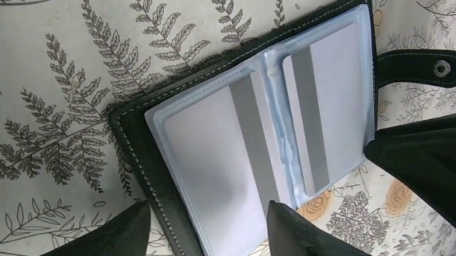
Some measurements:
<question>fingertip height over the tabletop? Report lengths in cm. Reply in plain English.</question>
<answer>The tips are 1.8 cm up.</answer>
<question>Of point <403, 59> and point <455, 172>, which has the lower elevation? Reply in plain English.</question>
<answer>Point <403, 59> is lower.</answer>
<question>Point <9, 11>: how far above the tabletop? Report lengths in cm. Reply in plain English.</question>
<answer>It's 0.0 cm up.</answer>
